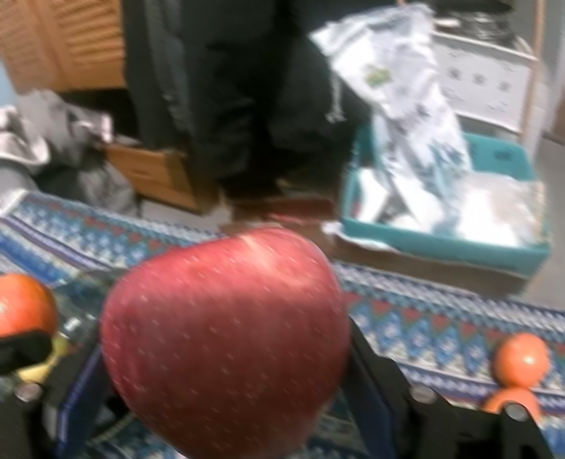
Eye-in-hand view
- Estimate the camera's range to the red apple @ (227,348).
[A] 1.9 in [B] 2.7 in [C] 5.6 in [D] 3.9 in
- B
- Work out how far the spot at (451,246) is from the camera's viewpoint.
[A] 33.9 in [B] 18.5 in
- B
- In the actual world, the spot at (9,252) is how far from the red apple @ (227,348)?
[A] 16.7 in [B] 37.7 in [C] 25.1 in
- C
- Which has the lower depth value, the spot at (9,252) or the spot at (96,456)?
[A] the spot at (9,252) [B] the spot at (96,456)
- B
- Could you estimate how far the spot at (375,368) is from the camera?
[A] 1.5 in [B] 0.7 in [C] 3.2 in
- C
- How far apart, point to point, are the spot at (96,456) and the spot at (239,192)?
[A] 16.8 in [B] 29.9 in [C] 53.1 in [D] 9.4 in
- B
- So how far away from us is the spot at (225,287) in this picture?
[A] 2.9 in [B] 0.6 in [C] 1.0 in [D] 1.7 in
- A
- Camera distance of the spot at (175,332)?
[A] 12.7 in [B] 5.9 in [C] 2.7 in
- C
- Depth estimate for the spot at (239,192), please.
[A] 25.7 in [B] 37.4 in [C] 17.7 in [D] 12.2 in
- B
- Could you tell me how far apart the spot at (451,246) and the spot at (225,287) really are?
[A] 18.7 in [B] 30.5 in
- A
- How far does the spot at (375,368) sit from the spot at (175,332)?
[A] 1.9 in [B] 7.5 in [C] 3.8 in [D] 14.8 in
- A
